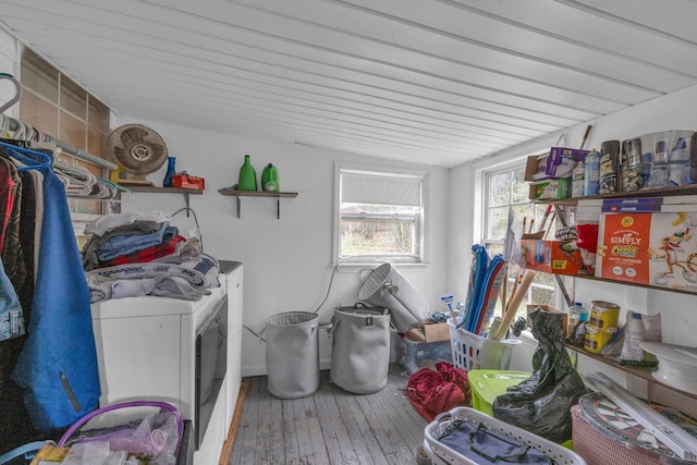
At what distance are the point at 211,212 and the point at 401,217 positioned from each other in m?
1.75

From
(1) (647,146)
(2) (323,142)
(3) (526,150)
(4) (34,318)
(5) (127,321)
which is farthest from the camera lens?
(2) (323,142)

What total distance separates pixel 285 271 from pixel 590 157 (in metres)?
2.23

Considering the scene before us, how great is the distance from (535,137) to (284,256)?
212 centimetres

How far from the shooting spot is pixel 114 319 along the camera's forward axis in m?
1.01

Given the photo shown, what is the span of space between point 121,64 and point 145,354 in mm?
1499

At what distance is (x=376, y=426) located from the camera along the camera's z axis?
80.0 inches

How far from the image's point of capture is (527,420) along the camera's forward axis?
4.66ft

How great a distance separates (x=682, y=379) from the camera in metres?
1.09

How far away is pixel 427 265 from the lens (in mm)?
3104

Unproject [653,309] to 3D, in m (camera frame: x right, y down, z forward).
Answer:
(1.42, 0.36, 1.45)

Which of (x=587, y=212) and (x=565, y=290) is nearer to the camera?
(x=587, y=212)

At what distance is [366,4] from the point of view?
1.02 m

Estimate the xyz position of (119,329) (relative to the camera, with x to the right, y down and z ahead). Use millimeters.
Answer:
(-745, 315, 1014)

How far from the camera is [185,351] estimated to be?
1.04m

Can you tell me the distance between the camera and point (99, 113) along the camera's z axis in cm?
221

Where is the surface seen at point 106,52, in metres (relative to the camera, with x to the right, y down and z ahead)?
(-1.18, -0.87, 1.52)

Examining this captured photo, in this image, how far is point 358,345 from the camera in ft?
7.83

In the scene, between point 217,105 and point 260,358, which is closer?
point 217,105

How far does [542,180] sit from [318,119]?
142cm

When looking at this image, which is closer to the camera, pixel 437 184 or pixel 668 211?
pixel 668 211

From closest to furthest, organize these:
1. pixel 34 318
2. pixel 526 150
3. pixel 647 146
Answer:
1. pixel 34 318
2. pixel 647 146
3. pixel 526 150

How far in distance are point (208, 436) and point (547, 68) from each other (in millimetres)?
2087
